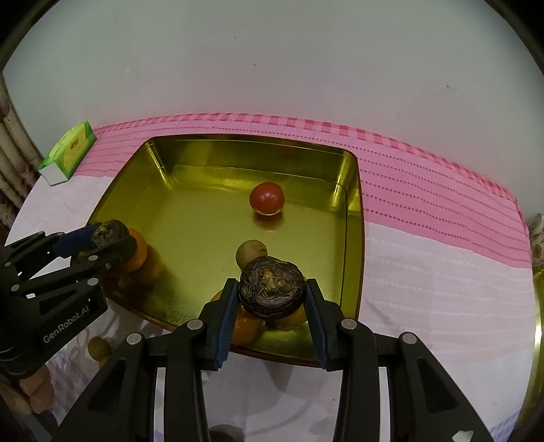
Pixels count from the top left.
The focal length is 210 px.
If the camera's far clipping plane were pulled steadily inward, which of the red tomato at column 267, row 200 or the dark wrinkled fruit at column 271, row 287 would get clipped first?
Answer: the red tomato
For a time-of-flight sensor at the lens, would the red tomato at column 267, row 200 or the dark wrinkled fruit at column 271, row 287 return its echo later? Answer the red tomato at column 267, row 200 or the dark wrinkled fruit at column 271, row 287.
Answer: the red tomato
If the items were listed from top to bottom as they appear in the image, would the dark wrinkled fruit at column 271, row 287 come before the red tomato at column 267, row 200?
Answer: no
